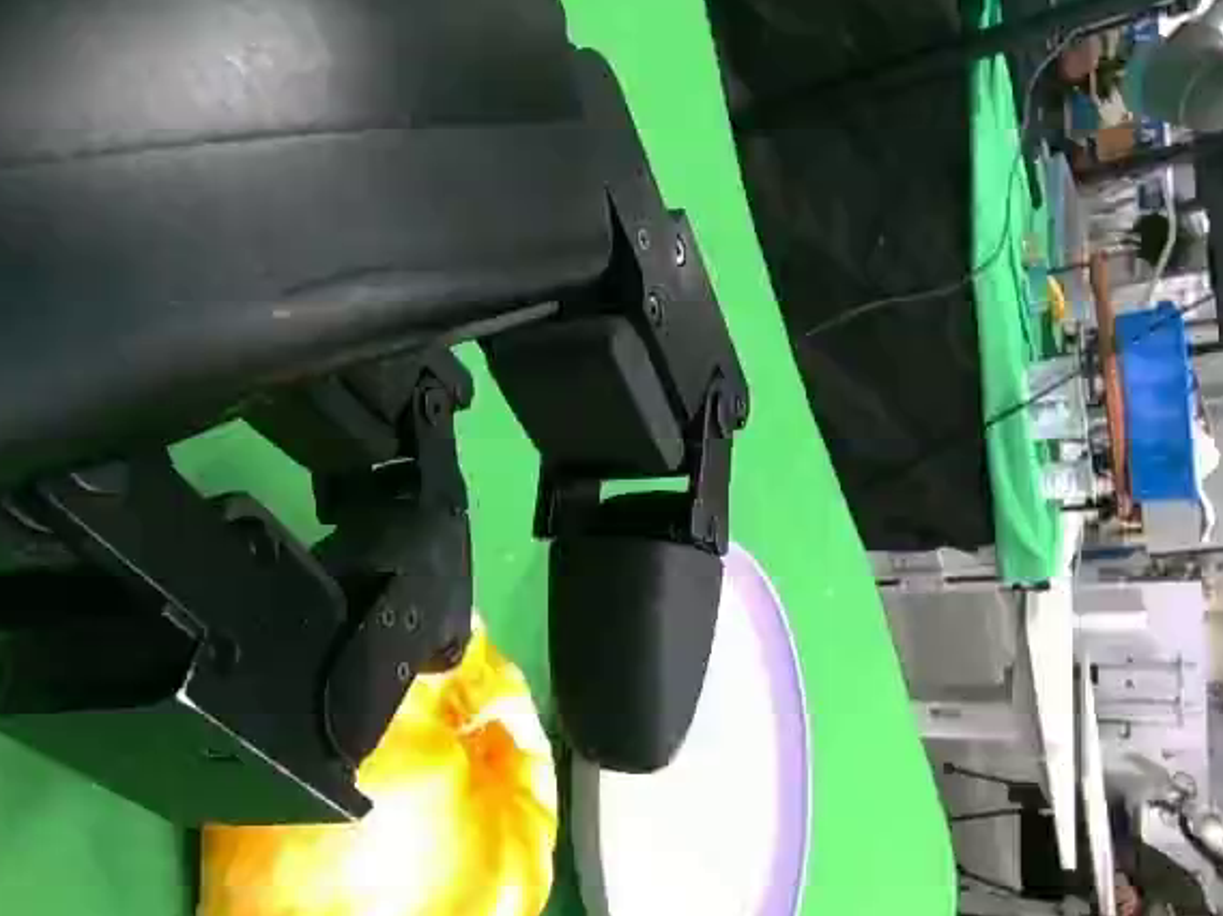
**How long would the blue bin be if I held it up to a ruler?**
Approx. 0.240 metres.

**How far into the scene is the plate, counting from the camera?**
Approx. 0.352 metres.

